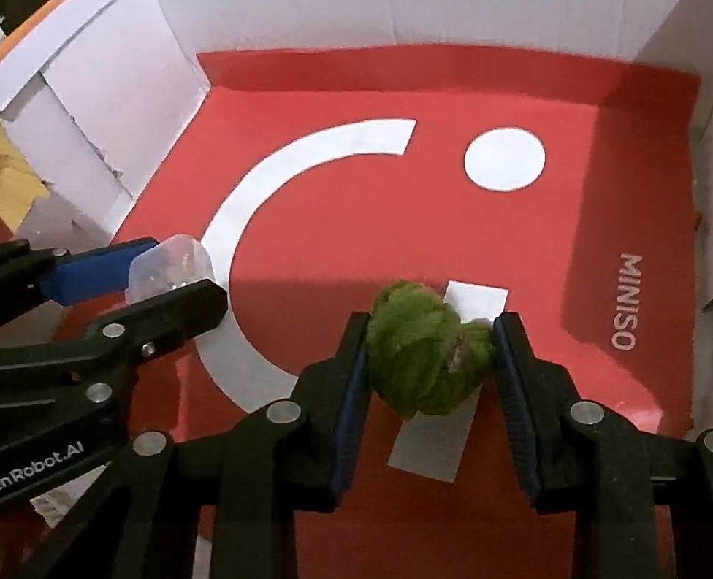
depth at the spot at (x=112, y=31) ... 17.8 cm
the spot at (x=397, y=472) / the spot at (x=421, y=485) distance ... 0.8 cm
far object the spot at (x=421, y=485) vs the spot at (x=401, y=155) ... the spot at (x=401, y=155)
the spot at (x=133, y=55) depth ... 19.6 cm
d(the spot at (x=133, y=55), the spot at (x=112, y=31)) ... 2.0 cm
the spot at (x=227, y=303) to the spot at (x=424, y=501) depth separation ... 5.4 cm
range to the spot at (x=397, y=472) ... 12.6 cm
